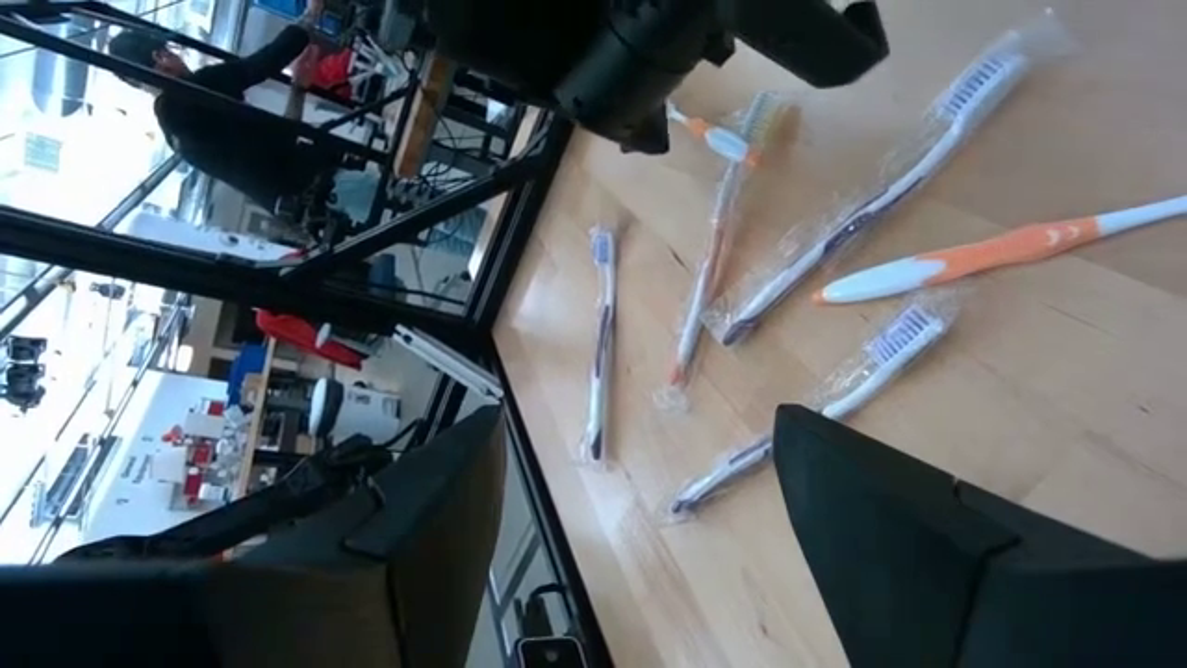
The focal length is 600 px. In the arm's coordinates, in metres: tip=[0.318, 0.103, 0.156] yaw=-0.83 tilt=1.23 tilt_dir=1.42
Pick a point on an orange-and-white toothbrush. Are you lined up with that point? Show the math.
Orange-and-white toothbrush: at (1041, 240)
Spot straight below the gripper: (1110, 510)
Error right in the image ~ 0.011 m (measured parallel to the ground, though from here the point appears left of the landing spot)
Error up in the image ~ 0.092 m
Image right, in the arm's axes = (cos(yaw), sin(yaw)) = (cos(-0.83), sin(-0.83)) = (0.675, -0.738)
Image up, in the arm's axes = (-sin(yaw), cos(yaw)) = (0.738, 0.675)
Move = error right * image right + error up * image up = 0.011 * (0.675, -0.738) + 0.092 * (0.738, 0.675) = (0.075, 0.054) m
New position = tip + move = (0.318, 0.103) + (0.075, 0.054) = (0.393, 0.157) m
Length of the move = sqrt(0.075**2 + 0.054**2) = 0.092 m
Lined up (within 0.02 m)? 0.092 >= 0.02, so no
